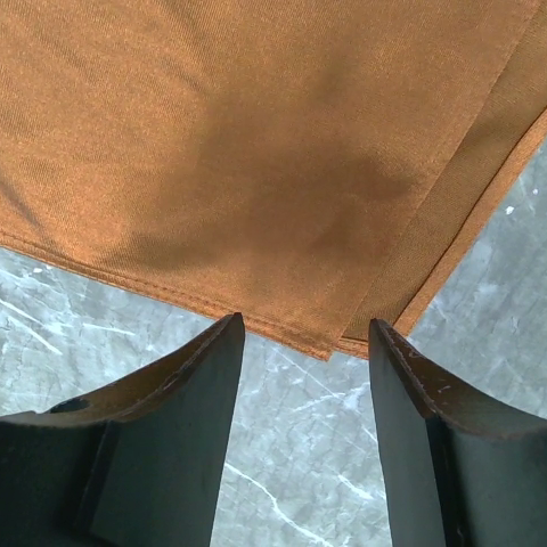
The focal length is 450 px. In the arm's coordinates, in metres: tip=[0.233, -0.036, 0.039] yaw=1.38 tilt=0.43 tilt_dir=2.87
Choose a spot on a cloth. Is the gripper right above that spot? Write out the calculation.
Cloth: pixel (293, 164)
Going straight down, the gripper lands at: (306, 284)
Offset right in the picture ≈ -0.004 m
Offset up in the picture ≈ 0.048 m
Picture right, in the arm's axes = (cos(yaw), sin(yaw)) = (cos(1.38), sin(1.38)) = (0.190, 0.982)
Picture up, in the arm's axes = (-sin(yaw), cos(yaw)) = (-0.982, 0.190)
Move = offset right · picture right + offset up · picture up = -0.004 · (0.190, 0.982) + 0.048 · (-0.982, 0.190) = (-0.048, 0.005) m
Target = tip + move = (0.233, -0.036) + (-0.048, 0.005) = (0.185, -0.031) m
Distance to move = √((-0.048)² + 0.005²) = 0.048 m
Lined up (within 0.02 m)? 0.048 ≥ 0.02, so no
